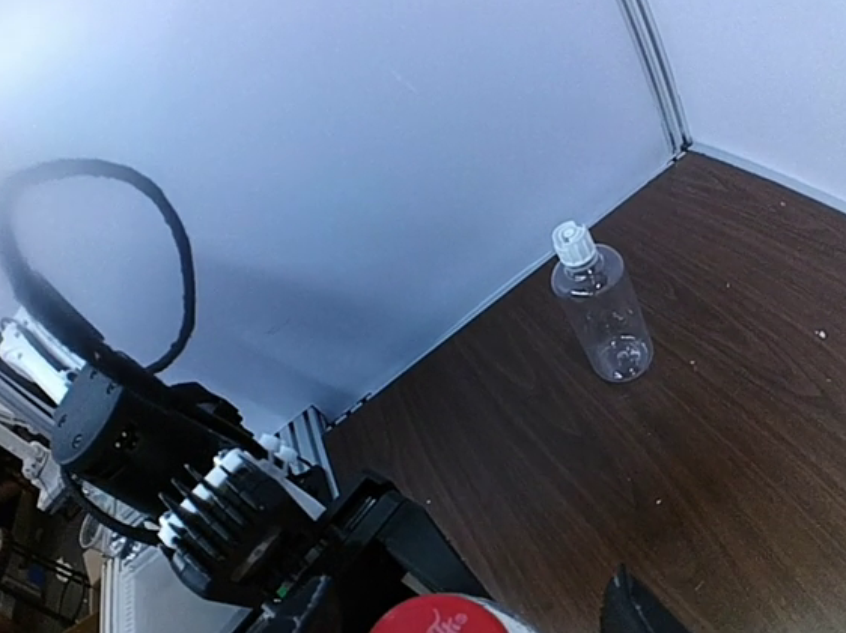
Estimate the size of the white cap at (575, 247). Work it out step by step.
Actual span ≈ 3.9 cm
Edge pixels: (563, 223), (584, 265)
Span in pixels = sqrt((584 - 563)^2 + (265 - 223)^2) = 47 px
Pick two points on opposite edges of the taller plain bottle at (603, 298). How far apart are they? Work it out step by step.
Actual span ≈ 6.5 cm
Edge pixels: (566, 312), (632, 289)
Span in pixels = sqrt((632 - 566)^2 + (312 - 289)^2) = 70 px
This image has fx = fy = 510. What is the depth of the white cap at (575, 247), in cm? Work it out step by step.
Depth = focal length * actual span / span in pixels = 510 * 3.9 / 47 = 42.3 cm
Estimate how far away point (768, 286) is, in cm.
49.3
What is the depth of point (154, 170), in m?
0.48
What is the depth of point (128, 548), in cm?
72.9
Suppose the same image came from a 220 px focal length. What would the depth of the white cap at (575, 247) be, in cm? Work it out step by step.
Depth = focal length * actual span / span in pixels = 220 * 3.9 / 47 = 18.3 cm
